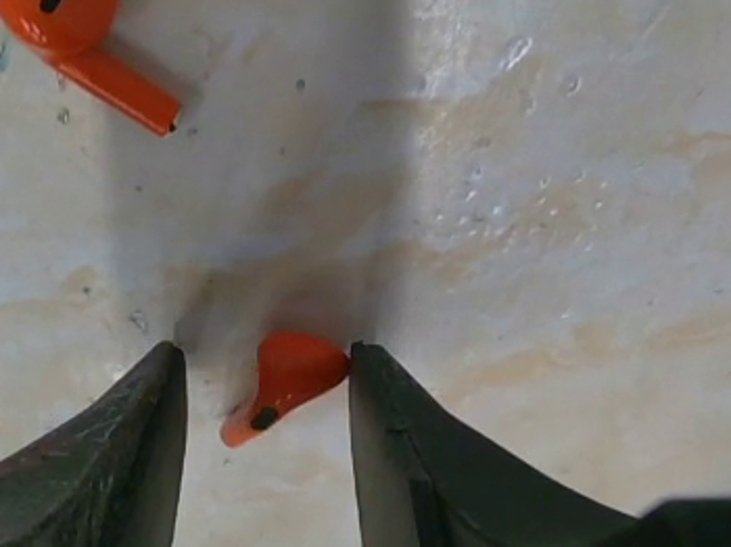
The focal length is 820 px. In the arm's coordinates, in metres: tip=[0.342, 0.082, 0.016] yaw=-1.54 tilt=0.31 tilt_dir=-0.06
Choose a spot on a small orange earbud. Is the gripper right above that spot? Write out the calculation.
Small orange earbud: at (299, 364)
Where the gripper would land: (271, 355)
Error right in the picture ≈ 0.005 m
Error up in the picture ≈ 0.002 m
Picture right, in the arm's axes = (cos(yaw), sin(yaw)) = (cos(-1.54), sin(-1.54)) = (0.031, -1.000)
Picture up, in the arm's axes = (-sin(yaw), cos(yaw)) = (1.000, 0.031)
Move = error right × picture right + error up × picture up = 0.005 × (0.031, -1.000) + 0.002 × (1.000, 0.031) = (0.002, -0.005) m
Target = tip + move = (0.342, 0.082) + (0.002, -0.005) = (0.344, 0.077) m
Length of the move = √(0.002² + (-0.005)²) = 0.005 m
Lined up (within 0.02 m)? 0.005 < 0.02, so yes
